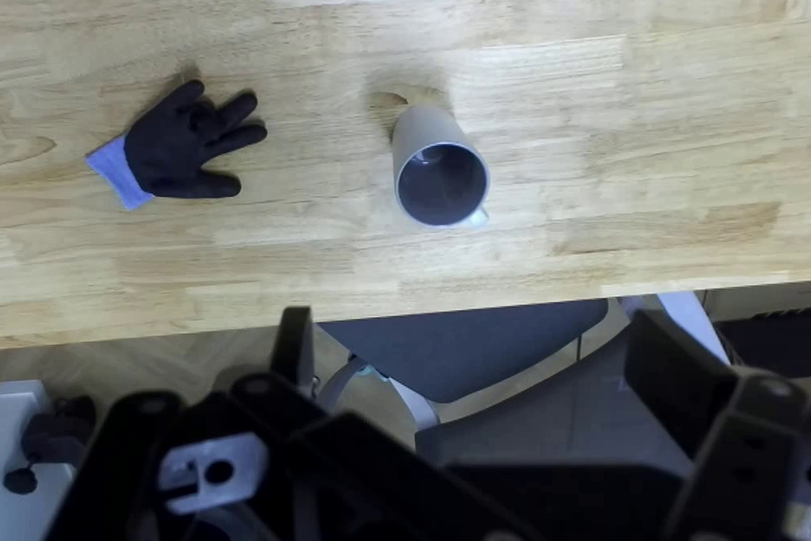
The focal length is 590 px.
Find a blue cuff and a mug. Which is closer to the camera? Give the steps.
Blue cuff: at (121, 172), depth ≈ 63.3 cm
Mug: at (415, 131), depth ≈ 54.8 cm
Comparison: 54.8 < 63.3
Closer to the camera: mug
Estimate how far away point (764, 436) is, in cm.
9.3
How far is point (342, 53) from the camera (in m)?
0.582
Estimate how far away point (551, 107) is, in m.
0.618
